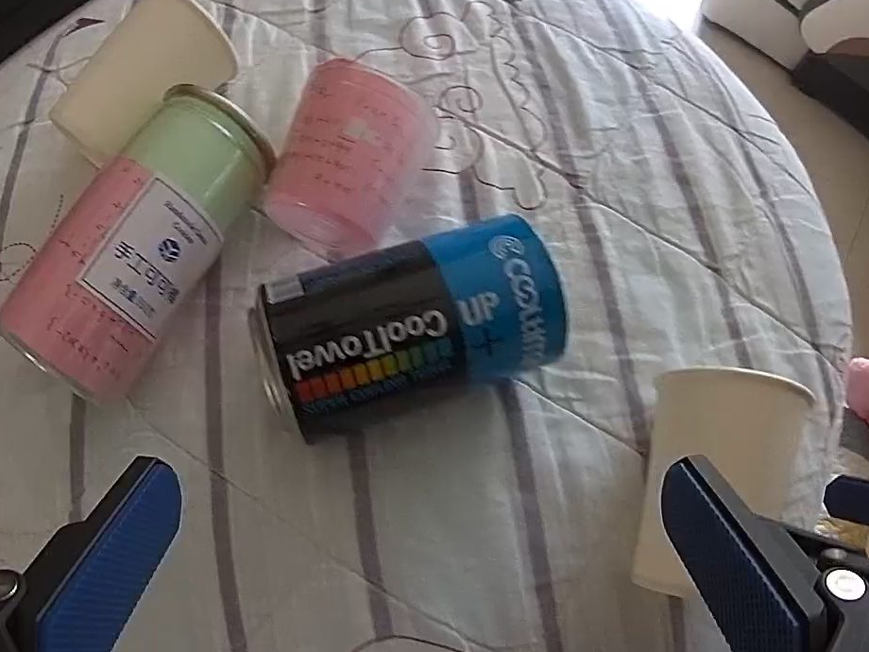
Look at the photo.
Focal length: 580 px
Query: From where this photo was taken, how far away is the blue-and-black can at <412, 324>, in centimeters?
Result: 20.0 cm or so.
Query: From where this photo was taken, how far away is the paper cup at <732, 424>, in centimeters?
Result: 19.2 cm or so.
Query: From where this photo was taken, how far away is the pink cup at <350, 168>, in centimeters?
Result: 23.2 cm or so.
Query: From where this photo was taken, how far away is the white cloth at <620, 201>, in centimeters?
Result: 29.6 cm or so.
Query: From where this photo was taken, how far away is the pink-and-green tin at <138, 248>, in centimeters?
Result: 20.5 cm or so.
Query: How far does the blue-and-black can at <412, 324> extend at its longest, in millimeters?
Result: Around 111 mm, longest side.
